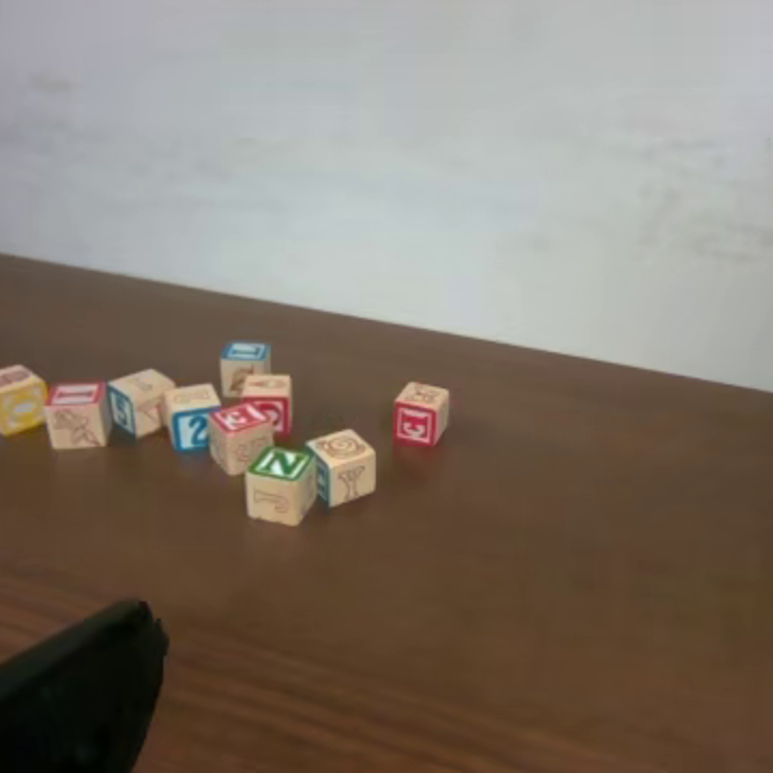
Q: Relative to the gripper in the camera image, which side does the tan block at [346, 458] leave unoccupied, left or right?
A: Right
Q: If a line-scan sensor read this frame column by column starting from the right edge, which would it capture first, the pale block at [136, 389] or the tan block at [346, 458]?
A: The tan block
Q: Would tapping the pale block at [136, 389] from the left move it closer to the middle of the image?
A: Yes
